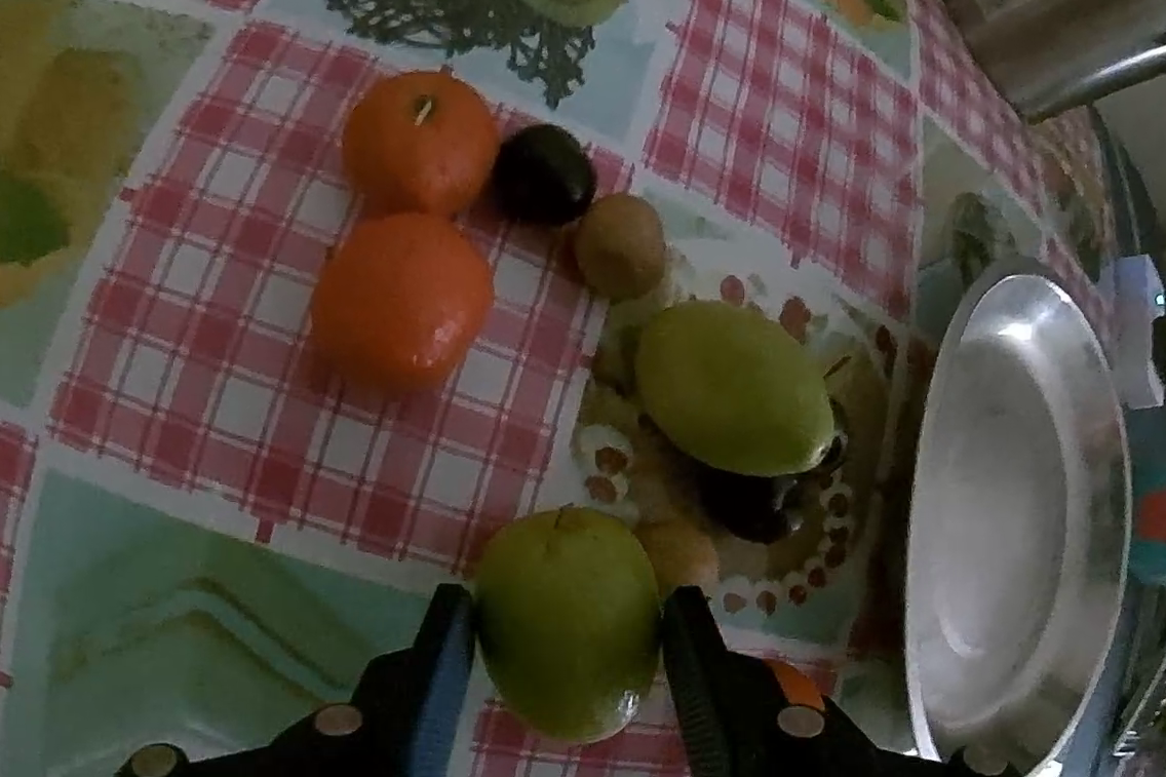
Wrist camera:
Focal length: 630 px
The green fruit at pixel x=724, y=382 appears at a camera distance of 5.4 inches.
In reality, the green fruit at pixel x=724, y=382 is 2.0 inches wide.
